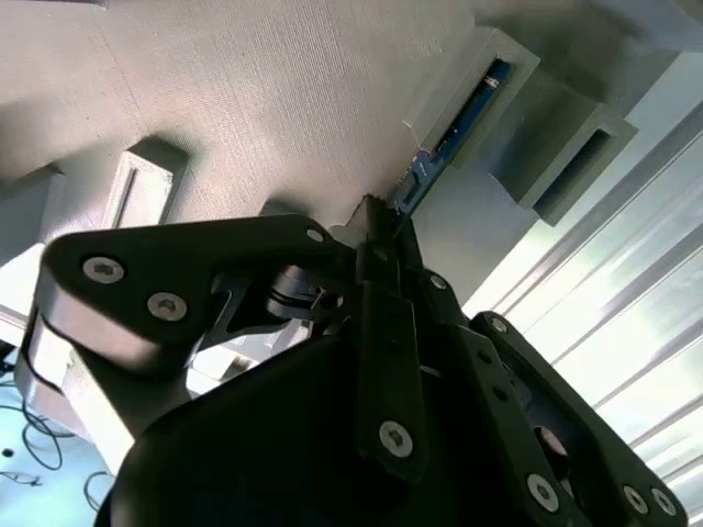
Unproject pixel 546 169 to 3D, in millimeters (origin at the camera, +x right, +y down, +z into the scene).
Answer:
(59, -27, 130)

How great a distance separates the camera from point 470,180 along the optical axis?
0.15 metres

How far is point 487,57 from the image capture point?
4.47 inches

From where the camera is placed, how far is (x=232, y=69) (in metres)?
0.14

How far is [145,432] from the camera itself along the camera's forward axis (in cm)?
6.0

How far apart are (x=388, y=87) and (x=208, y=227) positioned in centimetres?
7.4

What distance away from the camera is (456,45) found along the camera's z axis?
13.0cm

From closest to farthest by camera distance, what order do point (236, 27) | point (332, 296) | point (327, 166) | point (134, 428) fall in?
1. point (134, 428)
2. point (332, 296)
3. point (236, 27)
4. point (327, 166)

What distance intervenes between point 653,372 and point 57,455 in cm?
176.2

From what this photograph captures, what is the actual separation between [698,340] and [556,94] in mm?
139

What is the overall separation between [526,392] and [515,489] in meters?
0.05

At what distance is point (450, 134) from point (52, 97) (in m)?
0.13

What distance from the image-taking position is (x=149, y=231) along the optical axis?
0.295ft

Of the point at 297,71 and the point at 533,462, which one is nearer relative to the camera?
the point at 533,462

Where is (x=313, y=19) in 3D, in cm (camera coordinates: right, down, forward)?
(-1.1, -7.1, 12.8)

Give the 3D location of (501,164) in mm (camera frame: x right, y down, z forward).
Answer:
(51, -33, 147)

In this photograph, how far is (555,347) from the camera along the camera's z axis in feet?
0.65

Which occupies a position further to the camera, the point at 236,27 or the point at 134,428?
the point at 236,27

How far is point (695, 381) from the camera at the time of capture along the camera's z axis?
205 mm

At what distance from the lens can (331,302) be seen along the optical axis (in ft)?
0.36

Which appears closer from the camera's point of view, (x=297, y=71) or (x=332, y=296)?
(x=332, y=296)

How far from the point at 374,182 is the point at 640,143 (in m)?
0.09

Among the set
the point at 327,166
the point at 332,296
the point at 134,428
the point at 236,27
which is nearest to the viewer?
the point at 134,428
